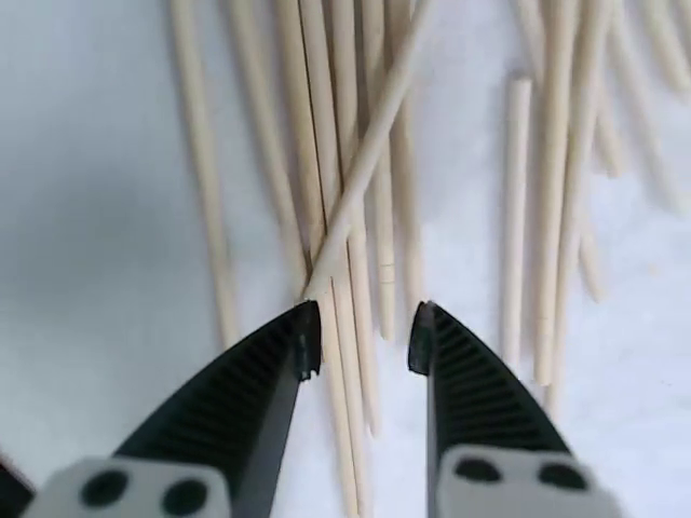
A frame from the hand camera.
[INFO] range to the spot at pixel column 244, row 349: 11.2 centimeters.
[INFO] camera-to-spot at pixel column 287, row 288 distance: 15.2 centimeters.
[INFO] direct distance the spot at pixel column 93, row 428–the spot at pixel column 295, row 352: 9.2 centimeters.
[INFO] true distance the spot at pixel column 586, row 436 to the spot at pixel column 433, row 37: 14.4 centimeters.
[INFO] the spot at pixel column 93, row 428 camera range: 16.3 centimeters.
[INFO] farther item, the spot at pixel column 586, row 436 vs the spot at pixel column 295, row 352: The spot at pixel column 586, row 436.
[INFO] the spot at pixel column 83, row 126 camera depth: 13.4 centimeters.
